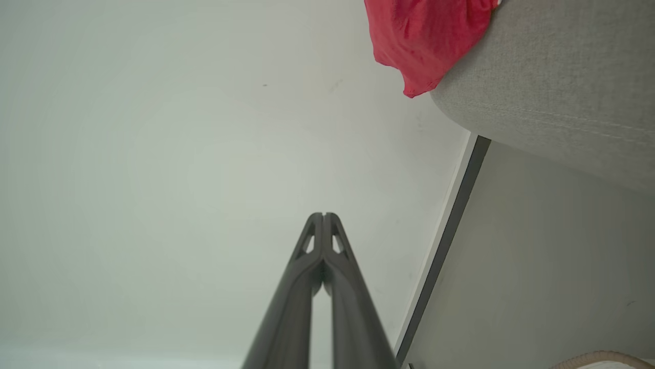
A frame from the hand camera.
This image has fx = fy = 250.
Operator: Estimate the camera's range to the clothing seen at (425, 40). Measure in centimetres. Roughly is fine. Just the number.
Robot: 22
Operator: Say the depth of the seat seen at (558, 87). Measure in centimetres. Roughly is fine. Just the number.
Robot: 16
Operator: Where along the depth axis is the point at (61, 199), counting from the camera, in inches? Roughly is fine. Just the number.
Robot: 25
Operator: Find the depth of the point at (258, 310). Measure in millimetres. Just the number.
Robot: 865
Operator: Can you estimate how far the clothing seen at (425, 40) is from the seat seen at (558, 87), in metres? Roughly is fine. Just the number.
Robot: 0.11
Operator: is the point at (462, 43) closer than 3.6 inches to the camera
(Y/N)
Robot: N.
